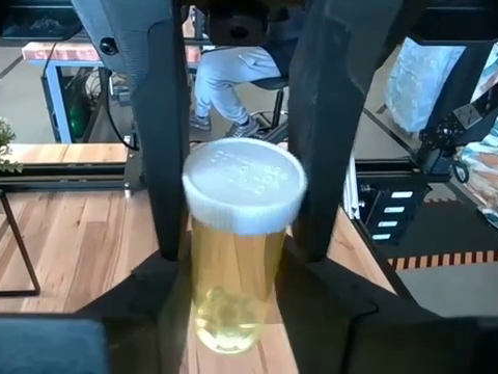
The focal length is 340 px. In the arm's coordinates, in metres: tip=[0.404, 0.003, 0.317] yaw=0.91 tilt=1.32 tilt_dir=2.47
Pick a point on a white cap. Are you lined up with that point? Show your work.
White cap: at (244, 187)
Spot straight below the gripper: (238, 248)
Gap right in the image ~ -0.003 m
Gap up in the image ~ -0.016 m, after correcting for the viewing angle (in raw pixels, the point is above the landing spot)
Image right, in the arm's axes = (cos(yaw), sin(yaw)) = (cos(0.91), sin(0.91)) = (0.614, 0.790)
Image up, in the arm's axes = (-sin(yaw), cos(yaw)) = (-0.790, 0.614)
Move = gap right * image right + gap up * image up = -0.003 * (0.614, 0.790) + (-0.016) * (-0.790, 0.614) = (0.011, -0.012) m
New position = tip + move = (0.404, 0.003) + (0.011, -0.012) = (0.415, -0.009) m
Length of the move = sqrt(0.011**2 + (-0.012)**2) = 0.016 m
Lined up (within 0.02 m)? 0.016 < 0.02, so yes
